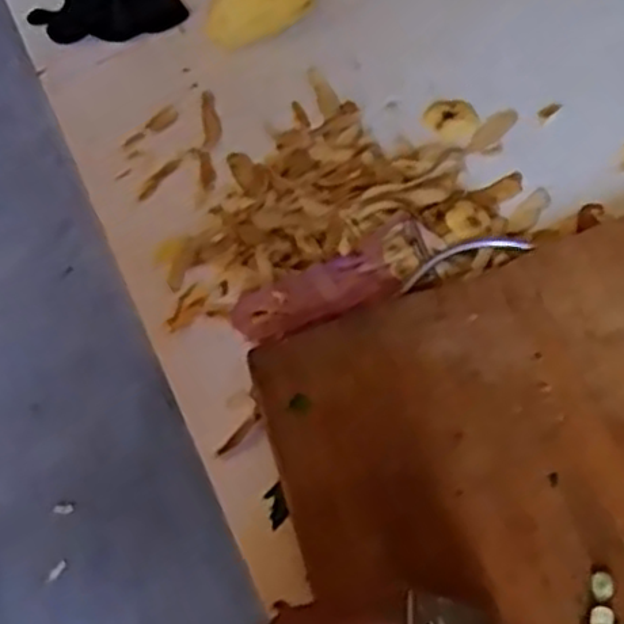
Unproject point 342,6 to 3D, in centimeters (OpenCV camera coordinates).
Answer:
(2.7, -27.5, 77.0)

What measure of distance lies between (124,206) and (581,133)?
1.199 feet

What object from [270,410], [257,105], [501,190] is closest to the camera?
[270,410]

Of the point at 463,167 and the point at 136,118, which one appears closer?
the point at 463,167

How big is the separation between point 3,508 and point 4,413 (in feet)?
0.551

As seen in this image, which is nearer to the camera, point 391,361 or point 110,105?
point 391,361

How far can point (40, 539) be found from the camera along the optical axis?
1.470 metres

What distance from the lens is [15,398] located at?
1.613m

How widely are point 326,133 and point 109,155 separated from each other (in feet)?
0.595

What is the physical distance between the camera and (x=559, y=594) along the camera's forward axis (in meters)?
0.505

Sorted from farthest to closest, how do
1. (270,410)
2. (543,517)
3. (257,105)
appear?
1. (257,105)
2. (270,410)
3. (543,517)

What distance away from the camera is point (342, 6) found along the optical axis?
0.770 meters

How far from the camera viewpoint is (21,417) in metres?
1.594

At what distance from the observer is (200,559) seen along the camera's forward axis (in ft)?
4.691

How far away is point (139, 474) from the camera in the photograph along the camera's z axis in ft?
4.905

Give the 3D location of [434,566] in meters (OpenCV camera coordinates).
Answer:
(0.072, 0.147, 0.527)

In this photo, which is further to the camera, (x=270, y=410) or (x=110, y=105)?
(x=110, y=105)

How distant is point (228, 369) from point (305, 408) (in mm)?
75

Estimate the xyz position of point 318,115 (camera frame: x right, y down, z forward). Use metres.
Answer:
(0.005, -0.162, 0.718)

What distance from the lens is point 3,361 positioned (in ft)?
5.433

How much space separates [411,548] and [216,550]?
952mm

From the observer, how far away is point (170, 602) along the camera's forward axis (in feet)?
4.630

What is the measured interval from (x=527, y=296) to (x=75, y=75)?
18.03 inches
